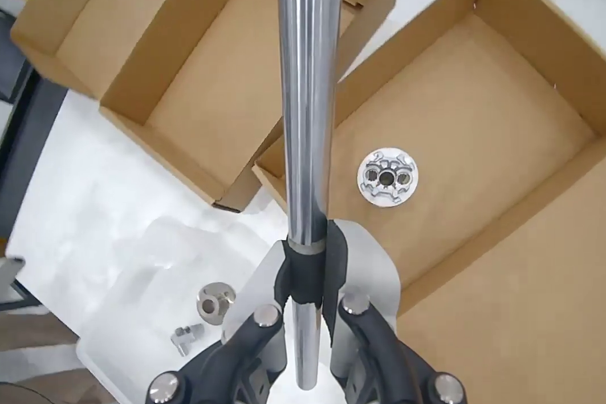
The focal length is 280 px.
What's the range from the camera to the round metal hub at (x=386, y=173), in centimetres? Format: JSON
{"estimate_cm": 27.6}
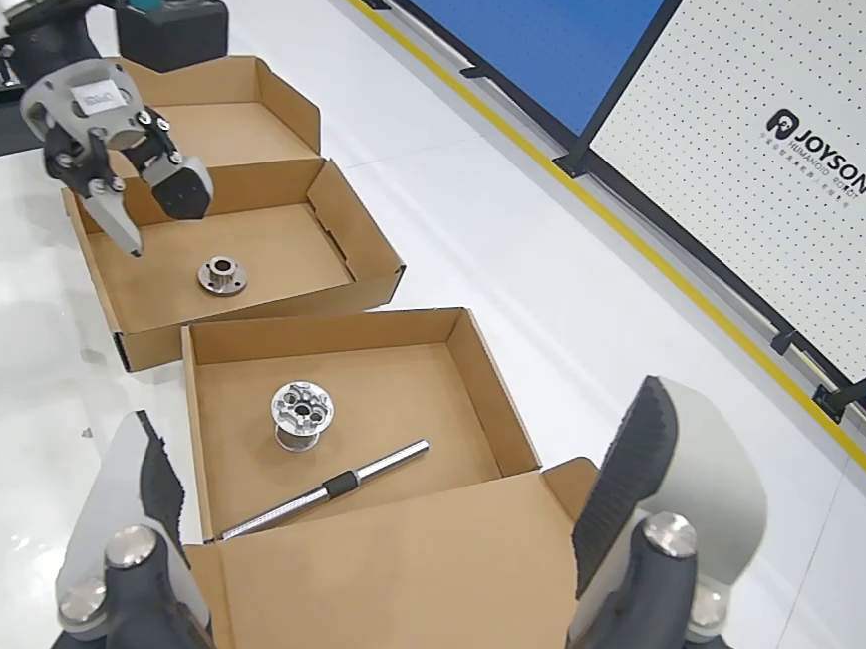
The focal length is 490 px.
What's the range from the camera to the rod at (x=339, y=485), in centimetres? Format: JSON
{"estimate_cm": 45.7}
